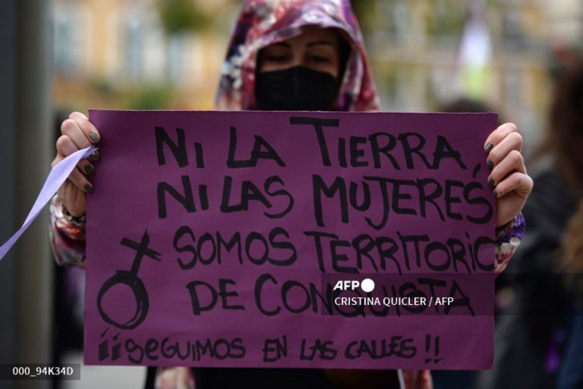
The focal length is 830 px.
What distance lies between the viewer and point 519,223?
220 cm

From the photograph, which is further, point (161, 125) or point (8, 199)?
point (8, 199)

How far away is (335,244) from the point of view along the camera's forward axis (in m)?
2.11

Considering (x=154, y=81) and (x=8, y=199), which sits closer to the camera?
(x=8, y=199)

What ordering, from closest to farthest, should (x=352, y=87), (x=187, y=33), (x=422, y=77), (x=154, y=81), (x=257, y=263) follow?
1. (x=257, y=263)
2. (x=352, y=87)
3. (x=187, y=33)
4. (x=154, y=81)
5. (x=422, y=77)

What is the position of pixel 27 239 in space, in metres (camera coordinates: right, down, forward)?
(-1.20, 0.20, 3.77)

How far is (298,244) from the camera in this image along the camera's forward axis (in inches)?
83.1

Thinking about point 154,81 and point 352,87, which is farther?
point 154,81

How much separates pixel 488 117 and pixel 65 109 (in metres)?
4.90

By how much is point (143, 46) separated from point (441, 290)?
117 ft

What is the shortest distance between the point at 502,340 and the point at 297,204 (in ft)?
7.25

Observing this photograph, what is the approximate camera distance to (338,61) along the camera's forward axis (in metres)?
2.64

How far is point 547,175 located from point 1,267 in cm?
261

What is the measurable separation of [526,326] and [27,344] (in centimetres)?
229

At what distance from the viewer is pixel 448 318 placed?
210 centimetres

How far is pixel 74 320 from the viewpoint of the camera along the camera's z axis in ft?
18.7

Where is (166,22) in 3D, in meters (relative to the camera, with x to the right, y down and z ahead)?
(-2.84, -3.91, 18.91)

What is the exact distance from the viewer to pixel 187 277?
2.10 m

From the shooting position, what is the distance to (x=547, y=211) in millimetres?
4059

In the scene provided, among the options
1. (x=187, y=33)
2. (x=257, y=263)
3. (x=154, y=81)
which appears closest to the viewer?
(x=257, y=263)

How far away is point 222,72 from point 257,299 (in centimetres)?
91

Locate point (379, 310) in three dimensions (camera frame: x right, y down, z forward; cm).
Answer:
(22, 29, 210)

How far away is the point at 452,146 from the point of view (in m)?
2.12
